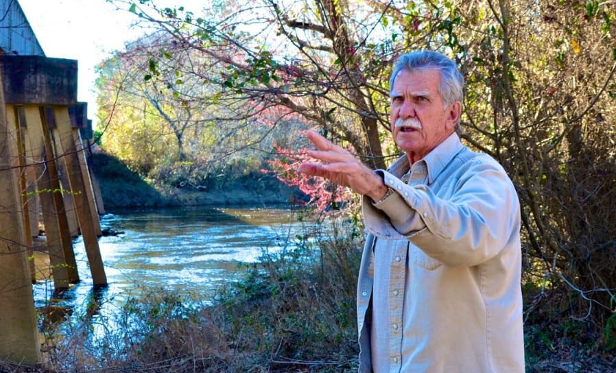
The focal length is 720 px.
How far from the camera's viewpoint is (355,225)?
9.20m

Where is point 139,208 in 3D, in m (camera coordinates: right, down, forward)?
(-8.04, 1.06, 34.26)

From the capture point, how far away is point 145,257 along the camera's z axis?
16.8m

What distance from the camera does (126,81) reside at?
7.48m

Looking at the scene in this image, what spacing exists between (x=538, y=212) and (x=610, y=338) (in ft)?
4.15

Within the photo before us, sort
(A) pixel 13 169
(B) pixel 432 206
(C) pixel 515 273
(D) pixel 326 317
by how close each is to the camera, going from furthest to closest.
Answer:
(D) pixel 326 317, (A) pixel 13 169, (C) pixel 515 273, (B) pixel 432 206

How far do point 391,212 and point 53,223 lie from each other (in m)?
12.6

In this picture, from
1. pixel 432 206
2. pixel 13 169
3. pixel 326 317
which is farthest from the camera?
pixel 326 317

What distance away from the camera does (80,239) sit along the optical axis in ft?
72.8

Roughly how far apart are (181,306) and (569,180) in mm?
4346

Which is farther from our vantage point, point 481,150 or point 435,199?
point 481,150

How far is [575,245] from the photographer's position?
688 centimetres

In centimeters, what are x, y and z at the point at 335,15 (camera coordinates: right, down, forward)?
(31, -195, 818)

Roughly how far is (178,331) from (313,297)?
1.98 metres

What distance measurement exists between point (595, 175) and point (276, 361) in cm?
351

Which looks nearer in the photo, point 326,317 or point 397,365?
point 397,365

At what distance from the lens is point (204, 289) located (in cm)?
1235

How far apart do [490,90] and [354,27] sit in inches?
80.3

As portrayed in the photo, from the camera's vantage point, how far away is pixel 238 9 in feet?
27.1

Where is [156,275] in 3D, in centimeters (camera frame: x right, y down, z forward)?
(-298, 174, 1407)

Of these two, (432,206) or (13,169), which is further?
(13,169)

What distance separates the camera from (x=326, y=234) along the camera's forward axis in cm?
956

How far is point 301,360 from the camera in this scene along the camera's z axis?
6.43 meters
